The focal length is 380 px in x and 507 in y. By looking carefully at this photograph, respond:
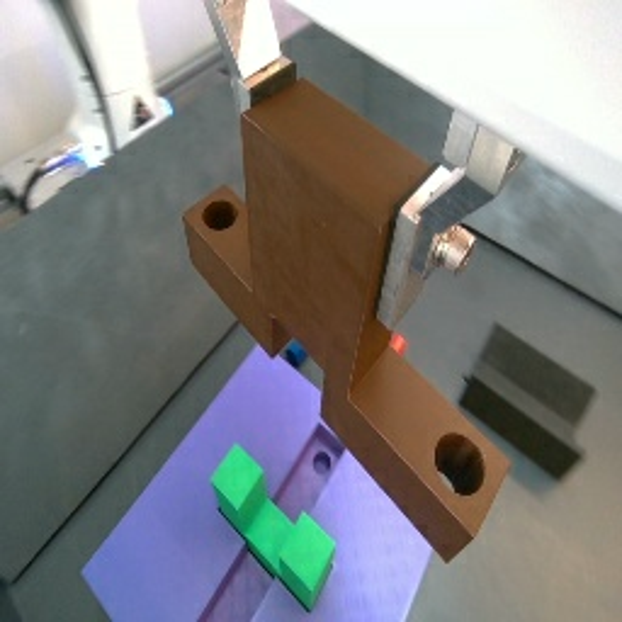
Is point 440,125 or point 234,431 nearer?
point 234,431

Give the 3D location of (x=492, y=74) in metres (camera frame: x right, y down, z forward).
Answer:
(0.032, -0.031, 0.065)

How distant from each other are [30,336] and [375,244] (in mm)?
383

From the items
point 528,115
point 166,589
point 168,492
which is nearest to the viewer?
point 528,115

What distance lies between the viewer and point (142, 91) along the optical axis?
0.542 m

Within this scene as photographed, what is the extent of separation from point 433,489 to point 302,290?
0.264 feet

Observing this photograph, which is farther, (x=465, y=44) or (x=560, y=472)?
(x=560, y=472)

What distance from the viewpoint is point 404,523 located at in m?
0.337

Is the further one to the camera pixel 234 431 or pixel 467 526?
pixel 234 431

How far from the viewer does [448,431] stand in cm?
16.6

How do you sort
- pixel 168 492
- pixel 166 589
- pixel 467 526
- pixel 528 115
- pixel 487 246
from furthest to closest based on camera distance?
pixel 487 246 > pixel 168 492 > pixel 166 589 > pixel 467 526 > pixel 528 115

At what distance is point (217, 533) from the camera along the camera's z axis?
0.333m

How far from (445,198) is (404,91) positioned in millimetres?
619

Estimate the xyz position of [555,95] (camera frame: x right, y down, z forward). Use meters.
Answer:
(0.040, -0.026, 0.060)

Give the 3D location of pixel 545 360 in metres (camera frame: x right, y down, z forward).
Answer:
(0.285, 0.042, 0.445)

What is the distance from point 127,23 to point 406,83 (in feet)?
1.422

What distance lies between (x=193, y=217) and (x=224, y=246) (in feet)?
0.089

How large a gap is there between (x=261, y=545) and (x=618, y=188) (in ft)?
1.041

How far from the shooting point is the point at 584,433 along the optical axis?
17.22 inches

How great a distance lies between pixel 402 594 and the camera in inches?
12.20

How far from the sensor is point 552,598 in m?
0.355

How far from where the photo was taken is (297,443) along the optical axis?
14.71 inches

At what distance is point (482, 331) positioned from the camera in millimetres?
510
